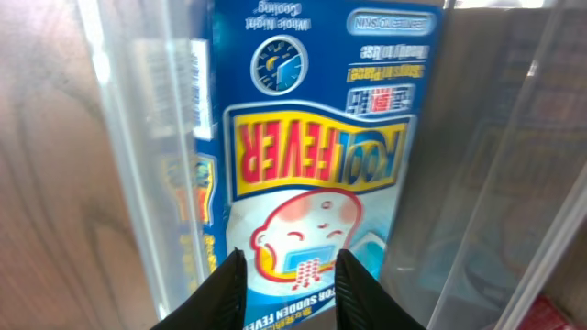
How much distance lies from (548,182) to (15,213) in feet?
1.20

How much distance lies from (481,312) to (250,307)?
0.24 meters

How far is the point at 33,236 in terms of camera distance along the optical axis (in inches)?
8.21

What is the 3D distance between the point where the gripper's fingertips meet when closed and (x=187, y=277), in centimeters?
17.0

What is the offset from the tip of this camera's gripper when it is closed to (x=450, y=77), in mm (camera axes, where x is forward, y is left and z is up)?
(73, -91, 84)

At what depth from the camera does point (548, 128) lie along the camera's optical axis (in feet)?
0.60

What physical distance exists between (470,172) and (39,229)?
0.979 ft

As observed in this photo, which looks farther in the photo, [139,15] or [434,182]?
[434,182]

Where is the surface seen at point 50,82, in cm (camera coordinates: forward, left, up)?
(16.1, 13.1, 4.4)

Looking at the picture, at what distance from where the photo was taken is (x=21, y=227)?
0.672 feet

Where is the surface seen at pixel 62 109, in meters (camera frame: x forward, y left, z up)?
(0.168, 0.130, 0.031)

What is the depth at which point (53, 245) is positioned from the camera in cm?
21.3

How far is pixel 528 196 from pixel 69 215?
0.32m

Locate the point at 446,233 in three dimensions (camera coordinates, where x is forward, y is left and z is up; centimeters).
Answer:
(22.1, -11.6, -5.2)

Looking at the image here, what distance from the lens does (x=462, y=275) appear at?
243 mm

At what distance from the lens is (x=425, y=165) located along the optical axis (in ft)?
0.63

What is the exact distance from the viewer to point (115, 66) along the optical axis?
6.22 inches

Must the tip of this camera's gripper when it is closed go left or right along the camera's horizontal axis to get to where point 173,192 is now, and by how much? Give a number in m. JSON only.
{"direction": "left", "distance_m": 0.077}

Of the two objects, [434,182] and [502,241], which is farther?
[502,241]

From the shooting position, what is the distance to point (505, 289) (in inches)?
9.98

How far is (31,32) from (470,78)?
23.5 centimetres

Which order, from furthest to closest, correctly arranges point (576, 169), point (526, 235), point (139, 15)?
1. point (526, 235)
2. point (576, 169)
3. point (139, 15)

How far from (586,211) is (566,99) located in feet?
0.32

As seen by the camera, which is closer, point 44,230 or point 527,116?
point 527,116

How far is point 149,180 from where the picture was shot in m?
0.19

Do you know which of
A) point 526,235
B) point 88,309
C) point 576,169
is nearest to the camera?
point 576,169

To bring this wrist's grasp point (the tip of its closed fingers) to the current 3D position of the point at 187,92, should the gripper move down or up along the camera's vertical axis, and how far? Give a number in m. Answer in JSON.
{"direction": "up", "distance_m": 0.075}
